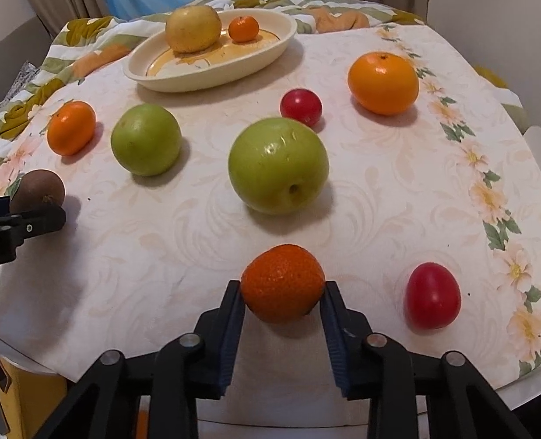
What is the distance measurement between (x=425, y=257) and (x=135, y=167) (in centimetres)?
19.6

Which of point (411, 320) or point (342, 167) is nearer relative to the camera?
point (411, 320)

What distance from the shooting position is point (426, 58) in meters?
0.253

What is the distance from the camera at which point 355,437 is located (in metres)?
0.092

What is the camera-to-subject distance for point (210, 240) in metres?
0.157

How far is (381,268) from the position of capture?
5.44 inches

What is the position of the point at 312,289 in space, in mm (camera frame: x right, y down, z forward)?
(16, 27, 101)

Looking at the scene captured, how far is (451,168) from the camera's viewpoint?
167 mm

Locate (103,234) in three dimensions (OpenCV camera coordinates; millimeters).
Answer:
(-120, 11, 167)

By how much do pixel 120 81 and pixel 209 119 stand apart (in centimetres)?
19.7

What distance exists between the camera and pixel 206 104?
0.739ft

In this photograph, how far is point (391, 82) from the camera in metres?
0.166

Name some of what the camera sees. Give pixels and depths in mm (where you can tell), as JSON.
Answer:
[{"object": "kiwi", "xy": [37, 190]}, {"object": "small rough mandarin", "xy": [282, 273], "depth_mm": 101}]

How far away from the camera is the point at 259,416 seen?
0.105 m

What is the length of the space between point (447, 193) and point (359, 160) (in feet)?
0.224

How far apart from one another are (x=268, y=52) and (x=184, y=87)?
8.2 centimetres

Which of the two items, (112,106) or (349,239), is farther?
(112,106)
